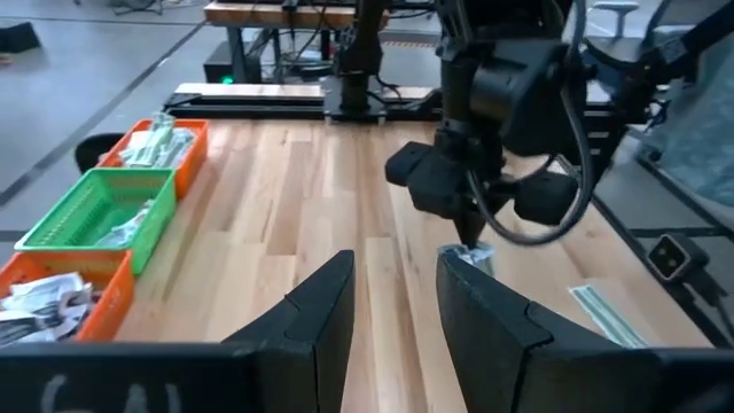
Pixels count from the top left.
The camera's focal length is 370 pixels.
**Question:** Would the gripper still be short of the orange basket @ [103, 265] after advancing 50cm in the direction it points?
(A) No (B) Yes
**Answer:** (A)

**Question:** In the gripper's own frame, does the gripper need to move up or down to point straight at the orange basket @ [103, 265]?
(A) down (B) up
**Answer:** (A)

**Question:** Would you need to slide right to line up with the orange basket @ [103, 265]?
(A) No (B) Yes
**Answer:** (A)

